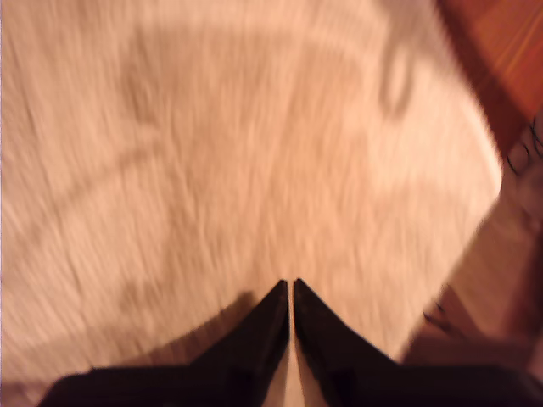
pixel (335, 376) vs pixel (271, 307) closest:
pixel (335, 376)
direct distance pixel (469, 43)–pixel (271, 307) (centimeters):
24.1
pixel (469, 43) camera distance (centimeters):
25.7
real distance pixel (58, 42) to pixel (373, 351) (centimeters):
13.2
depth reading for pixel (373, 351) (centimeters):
8.5
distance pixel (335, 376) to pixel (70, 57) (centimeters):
12.6
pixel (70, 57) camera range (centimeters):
12.6
